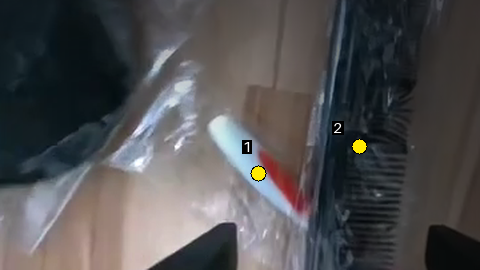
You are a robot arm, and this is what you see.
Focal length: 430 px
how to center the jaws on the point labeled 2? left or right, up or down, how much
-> right 1.0 centimetres, up 1.8 centimetres
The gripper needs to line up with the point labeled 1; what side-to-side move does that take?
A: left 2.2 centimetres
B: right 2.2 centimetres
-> A
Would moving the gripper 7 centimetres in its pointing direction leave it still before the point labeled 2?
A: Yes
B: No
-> B
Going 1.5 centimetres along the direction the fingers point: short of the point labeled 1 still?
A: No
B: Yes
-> B
